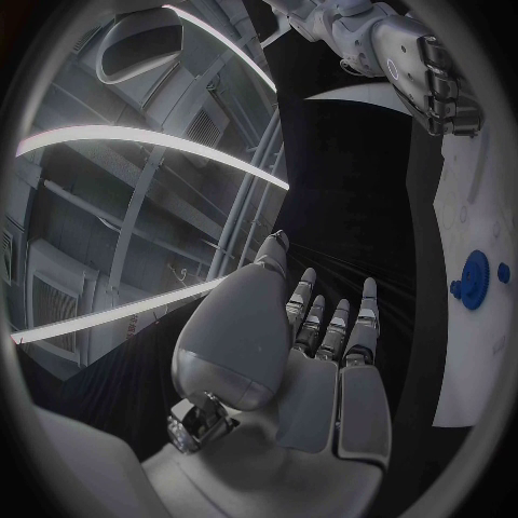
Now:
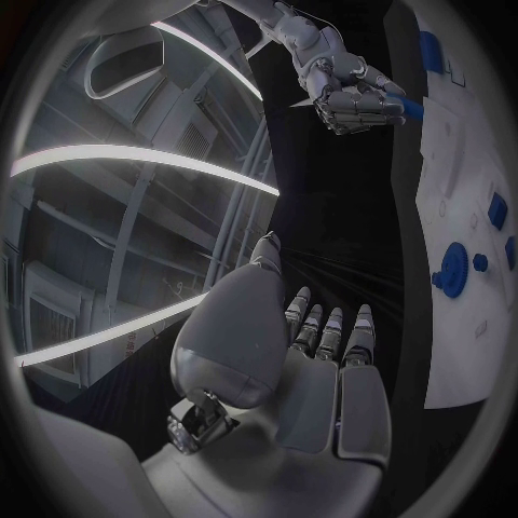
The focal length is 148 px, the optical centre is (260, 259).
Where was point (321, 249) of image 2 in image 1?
[328, 248]
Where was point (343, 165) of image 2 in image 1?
[356, 164]
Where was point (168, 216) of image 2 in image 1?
[176, 202]
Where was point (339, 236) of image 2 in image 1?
[348, 236]
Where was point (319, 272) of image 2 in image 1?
[326, 271]
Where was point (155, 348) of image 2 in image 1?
[155, 332]
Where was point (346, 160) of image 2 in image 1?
[360, 159]
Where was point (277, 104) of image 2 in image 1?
[291, 96]
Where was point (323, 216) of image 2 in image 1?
[332, 214]
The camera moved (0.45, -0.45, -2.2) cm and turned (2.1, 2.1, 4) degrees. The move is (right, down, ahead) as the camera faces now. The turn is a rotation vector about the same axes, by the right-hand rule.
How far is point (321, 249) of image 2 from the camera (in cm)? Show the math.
In image 1: (328, 248)
Lens distortion: small
With the camera's turn undone = (328, 248) rotated by (-2.1, -2.1, -4) degrees = (321, 249)
Disparity in x = 321 - 321 = 0 px, too small to triangulate
Depth: about 126.3 cm
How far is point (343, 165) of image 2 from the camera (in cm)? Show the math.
In image 1: (356, 164)
Lens distortion: too large to triangulate
Depth: about 101.2 cm
